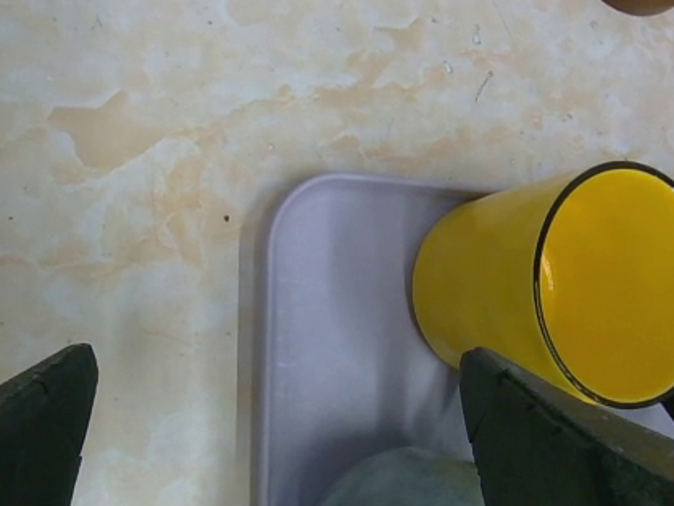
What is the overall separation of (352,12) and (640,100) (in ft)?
0.591

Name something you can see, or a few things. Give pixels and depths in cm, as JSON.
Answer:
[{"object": "yellow mug", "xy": [605, 282], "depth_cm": 28.7}, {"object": "tray", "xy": [315, 315], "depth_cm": 27.0}]

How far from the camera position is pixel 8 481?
97 mm

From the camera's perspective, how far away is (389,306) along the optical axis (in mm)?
286

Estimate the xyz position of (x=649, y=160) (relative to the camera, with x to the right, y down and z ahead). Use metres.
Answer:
(0.172, -0.051, 0.369)

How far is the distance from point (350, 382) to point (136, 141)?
0.136 metres

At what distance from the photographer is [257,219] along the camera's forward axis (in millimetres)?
265

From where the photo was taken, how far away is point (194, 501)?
24.4 centimetres

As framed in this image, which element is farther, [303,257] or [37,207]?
[303,257]

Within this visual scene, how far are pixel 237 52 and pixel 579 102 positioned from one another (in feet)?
0.619

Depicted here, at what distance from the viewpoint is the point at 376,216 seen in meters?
0.286

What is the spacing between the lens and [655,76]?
37.6cm

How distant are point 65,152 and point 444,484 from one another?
0.605ft

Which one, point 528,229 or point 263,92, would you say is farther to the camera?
point 263,92

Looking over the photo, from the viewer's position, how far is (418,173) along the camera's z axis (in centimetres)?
30.2

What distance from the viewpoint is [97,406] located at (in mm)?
231

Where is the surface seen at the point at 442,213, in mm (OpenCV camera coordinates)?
(48, -18, 301)

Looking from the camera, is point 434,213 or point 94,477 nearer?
point 94,477
